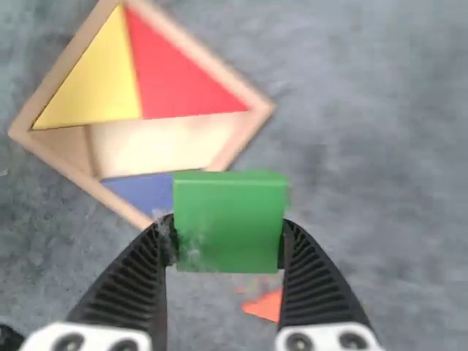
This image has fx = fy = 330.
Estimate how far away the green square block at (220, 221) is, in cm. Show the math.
True size: about 3.8 cm
Edges: (174, 221), (282, 221)
Size in pixels = 282 - 174 = 108 px
Depth = focal length * true size / size in pixels = 330 * 3.8 / 108 = 11.6 cm
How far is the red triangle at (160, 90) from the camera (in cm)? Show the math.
True size: about 4.6 cm
Edges: (142, 112), (188, 57)
Size in pixels = sqrt((188 - 142)^2 + (112 - 57)^2) = 72 px
Depth = focal length * true size / size in pixels = 330 * 4.6 / 72 = 21.1 cm
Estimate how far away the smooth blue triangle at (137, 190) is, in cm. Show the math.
True size: about 2.4 cm
Edges: (136, 175), (140, 209)
Size in pixels = sqrt((140 - 136)^2 + (209 - 175)^2) = 34 px
Depth = focal length * true size / size in pixels = 330 * 2.4 / 34 = 23.3 cm
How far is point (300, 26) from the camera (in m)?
0.220
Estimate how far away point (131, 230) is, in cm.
23.2
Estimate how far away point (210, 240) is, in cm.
11.8
